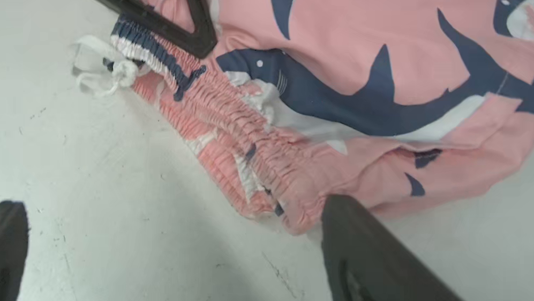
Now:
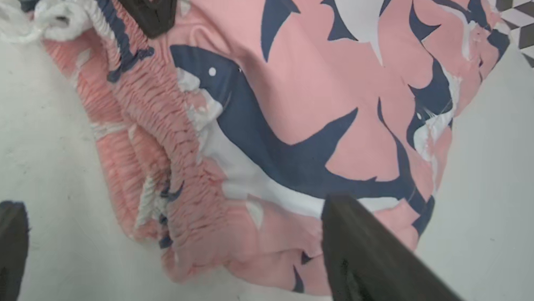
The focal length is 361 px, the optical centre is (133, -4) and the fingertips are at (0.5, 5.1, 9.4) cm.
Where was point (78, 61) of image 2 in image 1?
[157, 92]
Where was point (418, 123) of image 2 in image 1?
[506, 9]
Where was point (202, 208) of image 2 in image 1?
[286, 160]
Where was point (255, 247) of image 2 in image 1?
[353, 170]
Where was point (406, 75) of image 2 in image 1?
out of view
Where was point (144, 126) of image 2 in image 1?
[211, 122]
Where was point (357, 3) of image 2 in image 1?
out of view
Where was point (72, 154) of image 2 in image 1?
[172, 157]
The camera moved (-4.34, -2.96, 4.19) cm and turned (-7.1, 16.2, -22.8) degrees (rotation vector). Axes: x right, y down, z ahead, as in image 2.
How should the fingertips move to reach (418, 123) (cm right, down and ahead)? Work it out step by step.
Same point in image 1: (506, 9)
Lens distortion: small
Without the rotation = (506, 9) rotated by (7.1, -16.2, 22.8) degrees = (320, 63)
Disparity in x = 320 − 418 = -98 px
Pixels from centre = 320 − 133 = 187 px
Depth = (focal length × move right − pixels from centre × move ahead) / disparity = (361 × (-4.34) − 187 × 4.19) / (-98) = (-1566.74 − 783.53) / (-98) = -2350.27 / (-98) = 24.0 cm
Right of the camera ≈ 18.9 cm
Down from the camera ≈ 7.8 cm
From the fingertips = (right, down, depth) − fingertips = (18.9, 7.8, 24.0) − (0.5, 5.1, 9.4) = (18.4, 2.7, 14.6) cm
Is that point where the fingertips would close? no
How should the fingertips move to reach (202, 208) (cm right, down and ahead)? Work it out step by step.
Same point in image 1: (286, 160)
Lens distortion: small
Without the rotation = (286, 160) rotated by (7.1, -16.2, 22.8) degrees = (116, 125)
Disparity in x = 116 − 202 = -86 px
Pixels from centre = 116 − 133 = -17 px
Depth = (focal length × move right − pixels from centre × move ahead) / disparity = (361 × (-4.34) − (-17) × 4.19) / (-86) = (-1566.74 − (-71.23)) / (-86) = -1495.51 / (-86) = 17.4 cm
Right of the camera ≈ 3.3 cm
Down from the camera ≈ 9.5 cm
From the fingertips = (right, down, depth) − fingertips = (3.3, 9.5, 17.4) − (0.5, 5.1, 9.4) = (2.8, 4.4, 8.0) cm
Is that point where the fingertips would close? no
